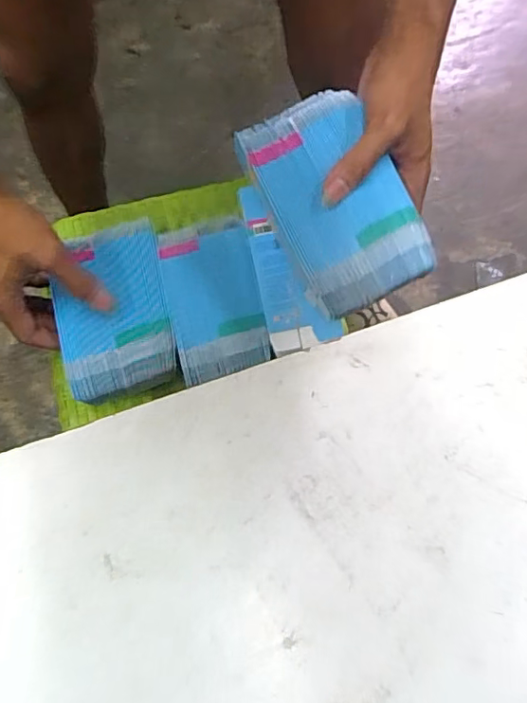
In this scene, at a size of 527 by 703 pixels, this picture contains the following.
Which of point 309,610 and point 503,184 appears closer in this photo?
point 309,610

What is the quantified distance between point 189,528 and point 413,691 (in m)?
0.127

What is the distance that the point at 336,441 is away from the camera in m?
0.284

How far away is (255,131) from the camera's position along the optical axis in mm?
415

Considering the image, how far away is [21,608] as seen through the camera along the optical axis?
26.1 centimetres

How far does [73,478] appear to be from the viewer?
0.918 feet

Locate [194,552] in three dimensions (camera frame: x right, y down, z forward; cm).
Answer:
(-3.4, 9.9, 26.7)

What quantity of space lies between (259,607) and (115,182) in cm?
100.9

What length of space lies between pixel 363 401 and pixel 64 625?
18.3 cm

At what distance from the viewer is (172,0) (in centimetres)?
129.0

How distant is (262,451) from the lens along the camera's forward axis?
283 millimetres

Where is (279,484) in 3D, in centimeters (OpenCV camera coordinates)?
(0.8, 6.8, 27.7)

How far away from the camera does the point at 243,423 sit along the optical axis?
11.34 inches

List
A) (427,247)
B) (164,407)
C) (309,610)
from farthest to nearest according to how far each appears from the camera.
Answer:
(427,247), (164,407), (309,610)

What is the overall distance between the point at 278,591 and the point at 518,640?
0.114 m

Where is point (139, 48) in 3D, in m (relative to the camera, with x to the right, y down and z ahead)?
(-0.274, -0.671, 1.207)

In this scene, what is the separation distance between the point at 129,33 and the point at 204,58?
186 millimetres

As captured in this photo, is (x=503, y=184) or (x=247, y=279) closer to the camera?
(x=247, y=279)

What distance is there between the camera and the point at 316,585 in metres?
0.262

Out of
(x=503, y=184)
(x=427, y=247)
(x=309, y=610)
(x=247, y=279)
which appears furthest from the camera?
(x=503, y=184)

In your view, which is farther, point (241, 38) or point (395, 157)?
point (241, 38)

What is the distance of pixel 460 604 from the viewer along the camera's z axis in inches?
10.23

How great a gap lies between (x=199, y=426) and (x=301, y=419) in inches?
2.14
